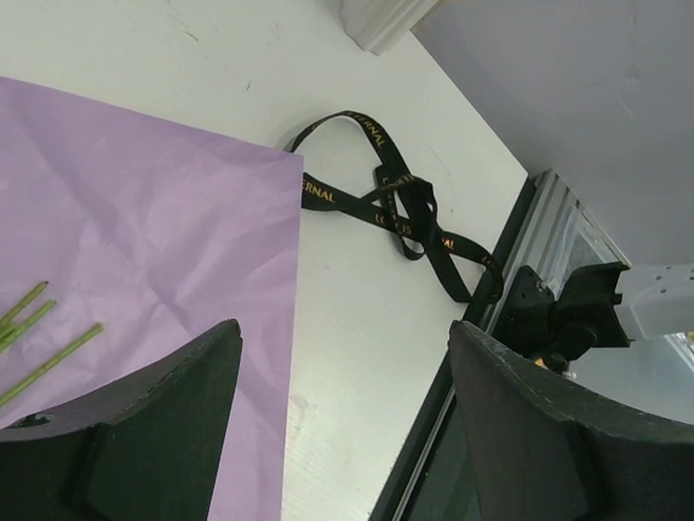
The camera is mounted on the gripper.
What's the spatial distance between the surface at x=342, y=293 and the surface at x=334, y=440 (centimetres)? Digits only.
13.9
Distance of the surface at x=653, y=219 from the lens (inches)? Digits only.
29.2
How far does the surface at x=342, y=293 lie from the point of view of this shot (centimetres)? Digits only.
47.4
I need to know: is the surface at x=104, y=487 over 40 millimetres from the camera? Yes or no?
Yes
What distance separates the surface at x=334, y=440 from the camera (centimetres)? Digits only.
42.4
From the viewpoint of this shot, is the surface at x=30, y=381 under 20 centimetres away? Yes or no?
No
